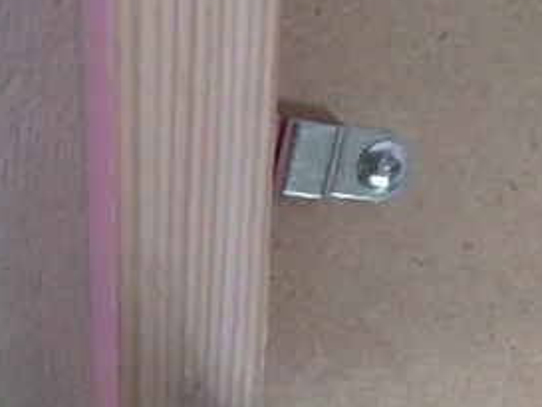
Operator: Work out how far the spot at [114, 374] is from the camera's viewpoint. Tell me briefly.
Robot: The spot at [114, 374] is at a depth of 0.075 m.
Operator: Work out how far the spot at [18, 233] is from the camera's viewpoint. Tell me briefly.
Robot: The spot at [18, 233] is at a depth of 0.085 m.
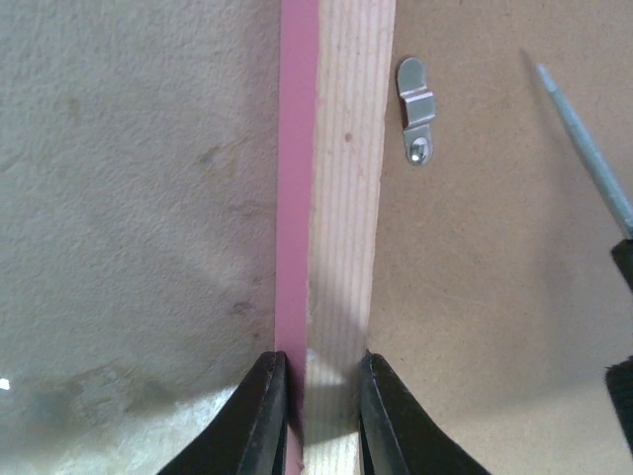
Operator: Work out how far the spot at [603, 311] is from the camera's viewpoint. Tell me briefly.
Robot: The spot at [603, 311] is at a depth of 0.154 m.
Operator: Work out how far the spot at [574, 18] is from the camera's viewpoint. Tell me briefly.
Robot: The spot at [574, 18] is at a depth of 0.108 m.
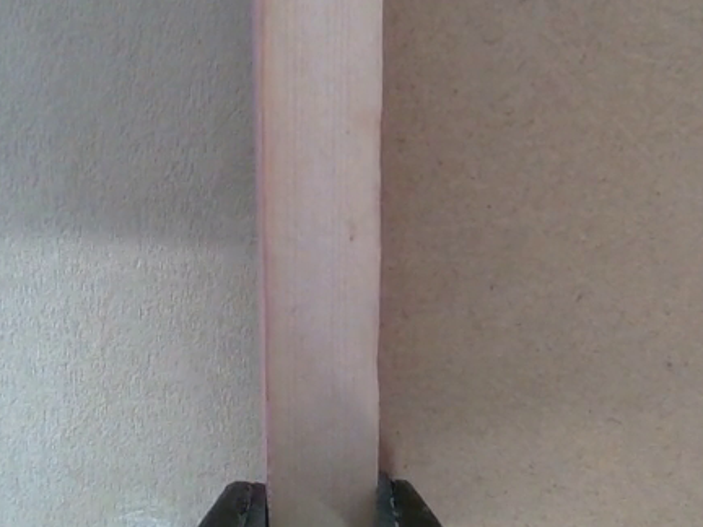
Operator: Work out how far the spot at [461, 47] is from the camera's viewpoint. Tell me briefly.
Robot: The spot at [461, 47] is at a depth of 0.139 m.
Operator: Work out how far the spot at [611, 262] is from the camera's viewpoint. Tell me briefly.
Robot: The spot at [611, 262] is at a depth of 0.147 m.
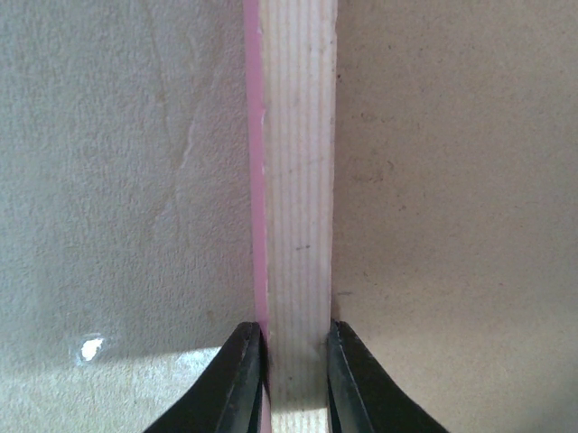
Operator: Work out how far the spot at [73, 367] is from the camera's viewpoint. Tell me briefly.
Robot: The spot at [73, 367] is at a depth of 0.090 m.
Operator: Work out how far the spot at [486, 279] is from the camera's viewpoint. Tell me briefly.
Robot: The spot at [486, 279] is at a depth of 0.107 m.
